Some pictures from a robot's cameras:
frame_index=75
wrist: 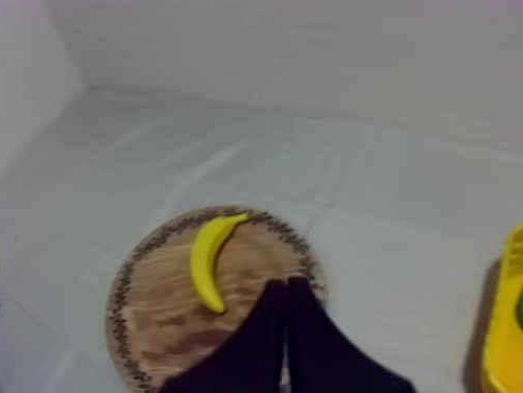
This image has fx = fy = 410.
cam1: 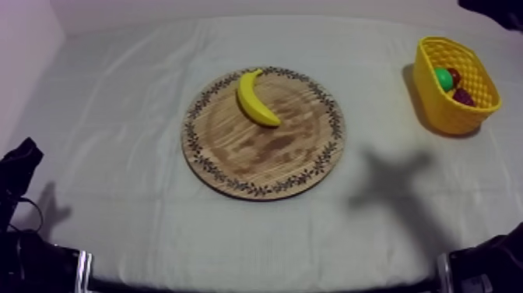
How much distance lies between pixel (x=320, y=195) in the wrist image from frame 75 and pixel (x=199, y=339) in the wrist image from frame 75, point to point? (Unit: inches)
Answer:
Roughly 10.5 inches.
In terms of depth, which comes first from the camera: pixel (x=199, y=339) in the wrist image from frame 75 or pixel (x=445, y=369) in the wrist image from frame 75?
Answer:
Pixel (x=445, y=369) in the wrist image from frame 75 is nearer.
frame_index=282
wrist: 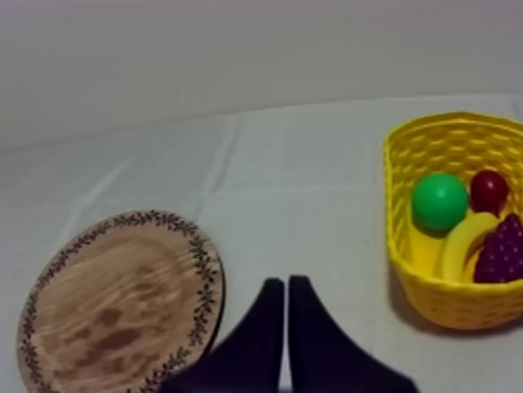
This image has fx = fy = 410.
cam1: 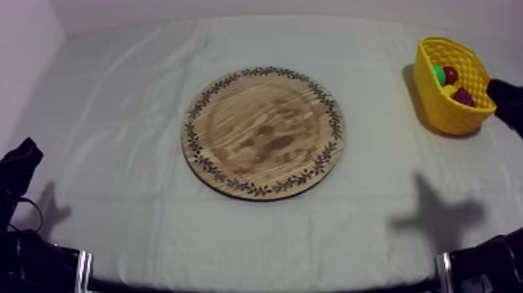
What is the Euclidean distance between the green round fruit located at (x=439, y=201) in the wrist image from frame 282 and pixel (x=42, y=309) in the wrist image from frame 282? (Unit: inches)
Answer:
roughly 20.3 inches
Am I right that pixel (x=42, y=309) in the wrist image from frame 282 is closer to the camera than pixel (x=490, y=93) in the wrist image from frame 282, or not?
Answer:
Yes
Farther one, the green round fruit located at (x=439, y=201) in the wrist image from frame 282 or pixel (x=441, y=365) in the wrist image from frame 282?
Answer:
The green round fruit located at (x=439, y=201) in the wrist image from frame 282 is the more distant one.
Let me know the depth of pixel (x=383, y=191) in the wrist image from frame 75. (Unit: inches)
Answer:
I'd estimate 22.4 inches.
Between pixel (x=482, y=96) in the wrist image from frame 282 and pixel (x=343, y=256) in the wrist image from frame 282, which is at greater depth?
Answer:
Pixel (x=482, y=96) in the wrist image from frame 282 is the more distant one.
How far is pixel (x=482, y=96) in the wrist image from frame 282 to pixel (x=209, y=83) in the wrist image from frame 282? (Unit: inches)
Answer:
Around 17.9 inches.
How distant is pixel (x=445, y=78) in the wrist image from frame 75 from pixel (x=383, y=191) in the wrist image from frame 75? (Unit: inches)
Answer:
Roughly 7.7 inches.
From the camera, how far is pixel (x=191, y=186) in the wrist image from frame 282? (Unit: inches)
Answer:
About 23.0 inches.
